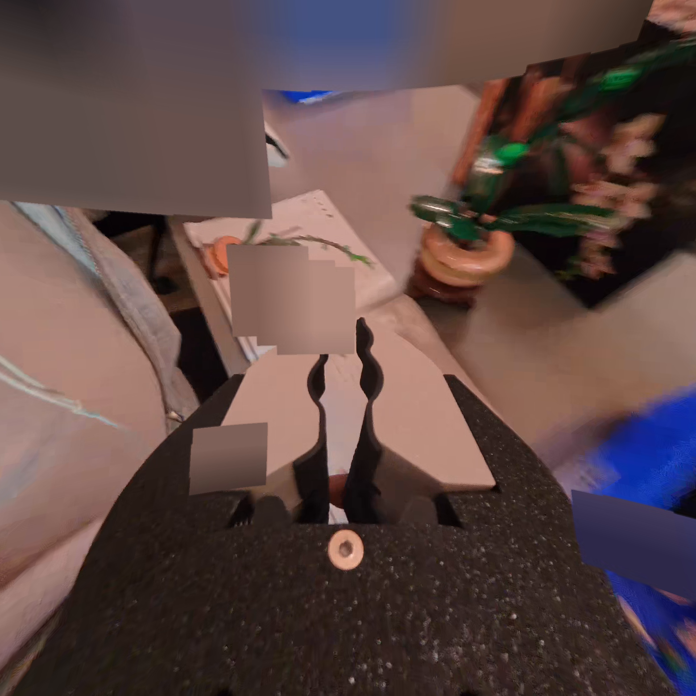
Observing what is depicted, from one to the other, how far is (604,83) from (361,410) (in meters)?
0.335

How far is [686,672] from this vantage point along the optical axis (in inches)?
7.51

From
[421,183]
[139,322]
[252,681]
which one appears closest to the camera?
[252,681]

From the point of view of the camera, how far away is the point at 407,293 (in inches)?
12.77

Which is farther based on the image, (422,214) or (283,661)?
(422,214)

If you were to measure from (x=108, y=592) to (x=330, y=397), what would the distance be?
22.2cm

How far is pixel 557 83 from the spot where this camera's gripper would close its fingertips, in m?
0.321

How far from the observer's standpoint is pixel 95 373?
0.634ft

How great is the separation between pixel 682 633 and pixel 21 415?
428 mm

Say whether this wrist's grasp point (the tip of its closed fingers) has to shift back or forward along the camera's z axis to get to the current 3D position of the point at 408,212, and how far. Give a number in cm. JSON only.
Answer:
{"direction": "forward", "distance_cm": 24.2}

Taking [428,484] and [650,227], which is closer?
[428,484]

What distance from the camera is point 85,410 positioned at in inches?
7.10

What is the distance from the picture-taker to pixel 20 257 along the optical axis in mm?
173

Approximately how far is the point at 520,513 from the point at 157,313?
279 mm

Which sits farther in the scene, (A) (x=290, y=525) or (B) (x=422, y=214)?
(B) (x=422, y=214)

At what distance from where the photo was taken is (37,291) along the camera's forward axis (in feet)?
0.576

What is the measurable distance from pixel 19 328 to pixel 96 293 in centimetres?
5.8

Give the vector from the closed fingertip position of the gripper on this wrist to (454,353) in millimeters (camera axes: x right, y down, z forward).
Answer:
(109, 16, 153)

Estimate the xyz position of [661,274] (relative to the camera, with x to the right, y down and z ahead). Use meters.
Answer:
(0.382, -0.090, 0.356)

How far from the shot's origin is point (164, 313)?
0.841 feet

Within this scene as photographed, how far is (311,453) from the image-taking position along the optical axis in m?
0.069

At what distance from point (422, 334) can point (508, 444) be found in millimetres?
233

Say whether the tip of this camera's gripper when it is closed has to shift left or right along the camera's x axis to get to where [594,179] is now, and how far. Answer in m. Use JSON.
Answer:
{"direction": "right", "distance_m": 0.228}

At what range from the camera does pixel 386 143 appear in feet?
1.491

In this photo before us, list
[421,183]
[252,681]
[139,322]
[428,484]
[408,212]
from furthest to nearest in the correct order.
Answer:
1. [421,183]
2. [408,212]
3. [139,322]
4. [428,484]
5. [252,681]

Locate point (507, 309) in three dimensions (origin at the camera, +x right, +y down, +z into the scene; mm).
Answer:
(177, -43, 323)

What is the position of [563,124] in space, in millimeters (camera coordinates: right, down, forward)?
(201, -208, 272)
